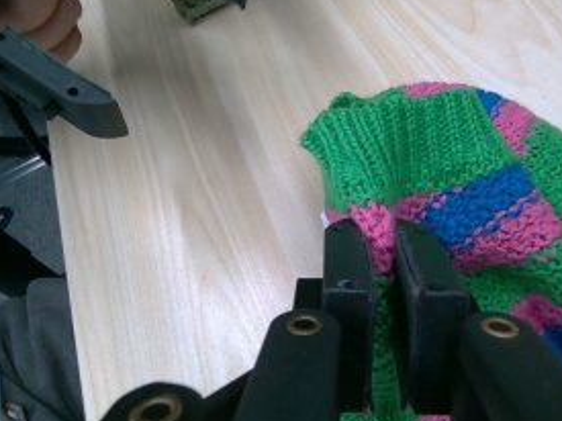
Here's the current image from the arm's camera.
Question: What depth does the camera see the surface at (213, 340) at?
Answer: around 0.193 meters

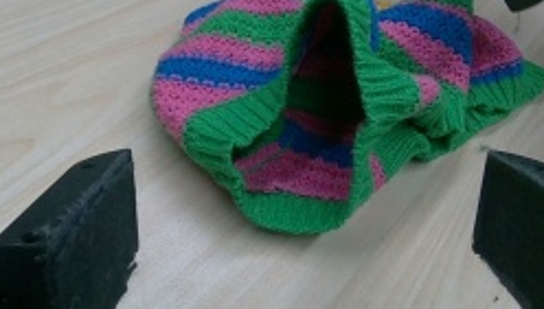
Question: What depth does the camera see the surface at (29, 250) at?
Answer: around 0.066 meters

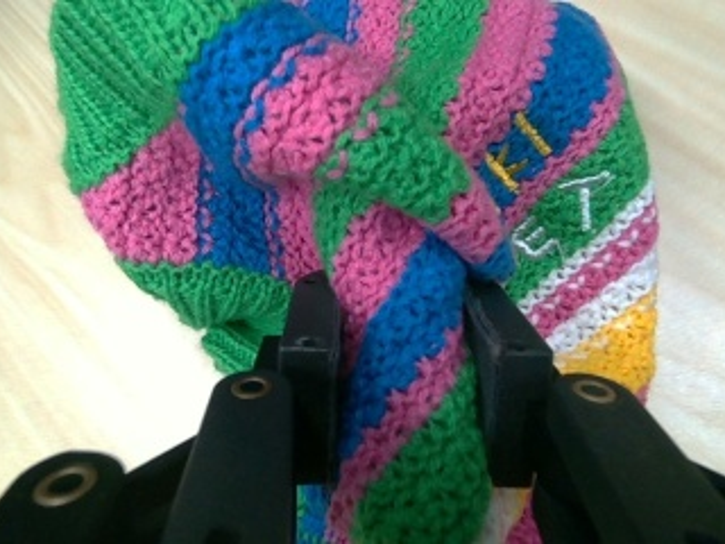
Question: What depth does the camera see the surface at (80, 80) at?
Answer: around 0.079 meters

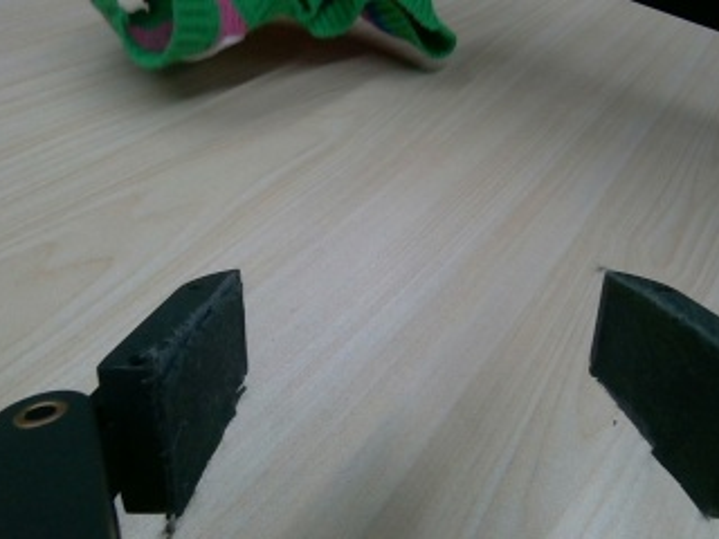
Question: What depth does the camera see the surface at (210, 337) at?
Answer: around 0.081 meters

